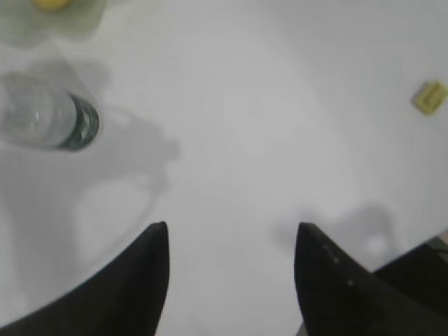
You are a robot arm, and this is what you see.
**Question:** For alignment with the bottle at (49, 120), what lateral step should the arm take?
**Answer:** 138 millimeters left

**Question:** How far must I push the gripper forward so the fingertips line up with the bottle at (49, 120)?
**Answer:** 159 millimeters

